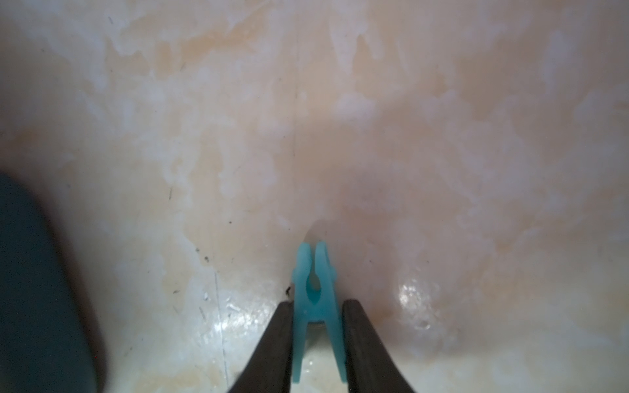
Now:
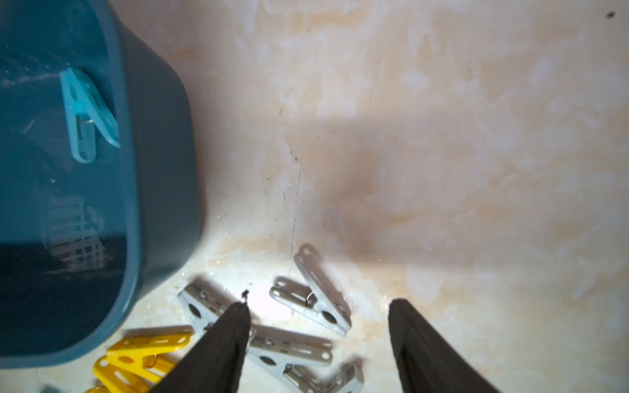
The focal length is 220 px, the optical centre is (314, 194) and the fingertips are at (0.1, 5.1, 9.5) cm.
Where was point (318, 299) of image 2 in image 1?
out of view
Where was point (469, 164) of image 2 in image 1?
[462, 224]
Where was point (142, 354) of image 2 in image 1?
out of view
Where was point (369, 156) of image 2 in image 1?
[309, 238]
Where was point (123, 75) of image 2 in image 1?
out of view
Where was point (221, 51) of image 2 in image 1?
[70, 125]
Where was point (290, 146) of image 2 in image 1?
[194, 242]
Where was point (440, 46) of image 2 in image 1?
[385, 50]
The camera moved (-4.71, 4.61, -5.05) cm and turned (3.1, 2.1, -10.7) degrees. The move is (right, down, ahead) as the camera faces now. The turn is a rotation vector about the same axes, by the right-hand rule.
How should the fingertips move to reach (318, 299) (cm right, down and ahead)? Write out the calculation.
In image 1: out of view, so can't triangulate
Depth by eye: about 15.1 cm
Right of the camera: about 0.3 cm
Down from the camera: about 6.7 cm
From the fingertips = (right, down, depth) - fingertips = (0.3, 6.7, 15.1) - (0.1, 5.1, 9.5) = (0.2, 1.6, 5.6) cm
Between the fingers? no
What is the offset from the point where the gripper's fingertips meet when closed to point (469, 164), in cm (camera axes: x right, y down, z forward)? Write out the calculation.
In image 1: (462, 224)
Lens distortion: small
Corrected for the turn = (462, 224) rotated by (-3.1, -2.1, 10.7) degrees = (443, 261)
Shift in y = 261 - 164 = 97 px
Pixels from centre = 261 - 194 = 67 px
Depth = (focal length * move down - pixels from centre * move ahead) / shift = (220 * 4.61 - 67 * (-5.05)) / 97 = (1014.2 - (-338.35)) / 97 = 1352.55 / 97 = 13.9 cm
Right of the camera: about 9.8 cm
Down from the camera: about -1.7 cm
From the fingertips = (right, down, depth) - fingertips = (9.8, -1.7, 13.9) - (0.1, 5.1, 9.5) = (9.7, -6.8, 4.4) cm
Between the fingers? no
